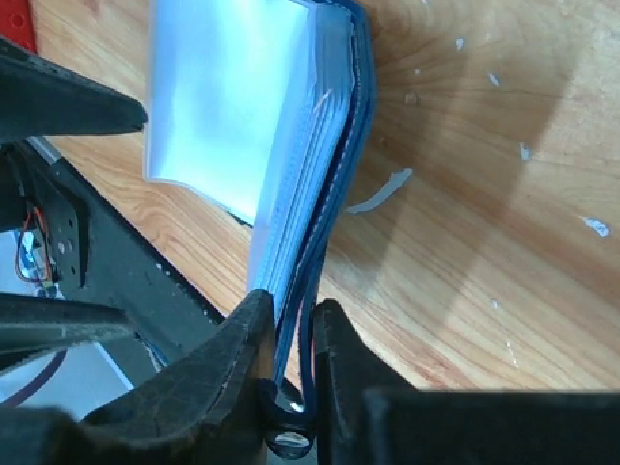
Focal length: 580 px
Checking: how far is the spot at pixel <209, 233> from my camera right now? 0.284 m.
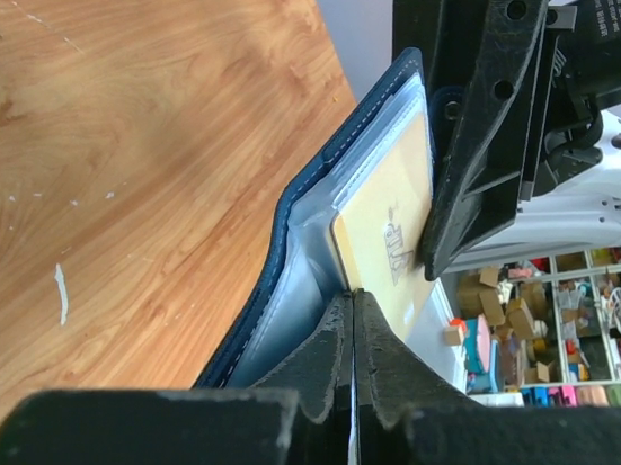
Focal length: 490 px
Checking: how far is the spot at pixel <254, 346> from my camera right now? 0.107 m.
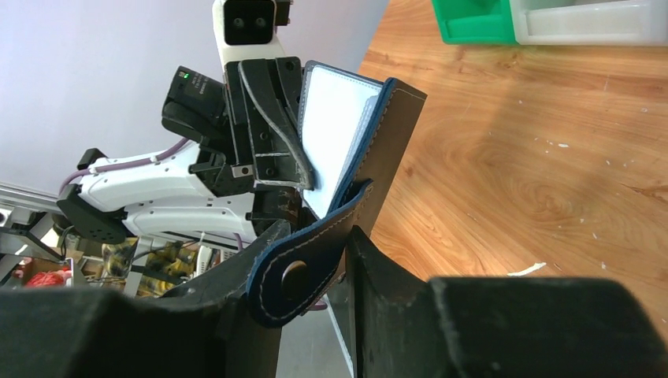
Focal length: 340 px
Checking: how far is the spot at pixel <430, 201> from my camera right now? 0.400 m.
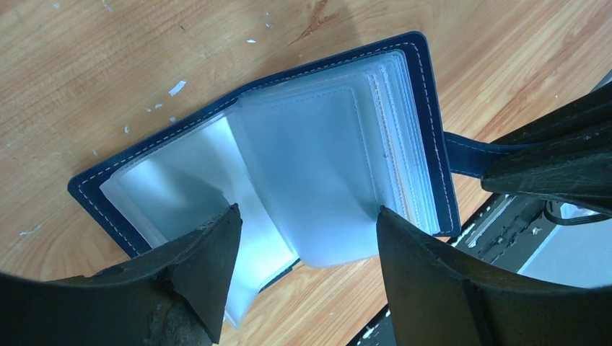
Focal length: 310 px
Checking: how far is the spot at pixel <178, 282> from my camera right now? 0.078 m.
